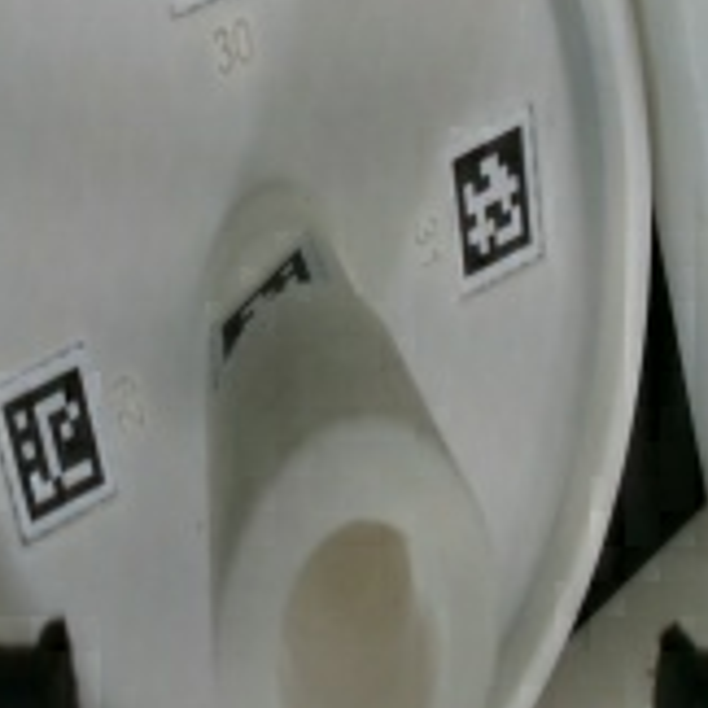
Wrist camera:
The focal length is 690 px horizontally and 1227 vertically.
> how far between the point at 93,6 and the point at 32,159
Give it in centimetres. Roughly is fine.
3 cm
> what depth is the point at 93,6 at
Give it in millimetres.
165 mm
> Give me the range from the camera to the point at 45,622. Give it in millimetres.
190 mm
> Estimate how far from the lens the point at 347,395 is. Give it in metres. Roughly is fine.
0.10 m
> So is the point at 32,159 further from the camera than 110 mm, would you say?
Yes
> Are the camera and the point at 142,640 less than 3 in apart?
No
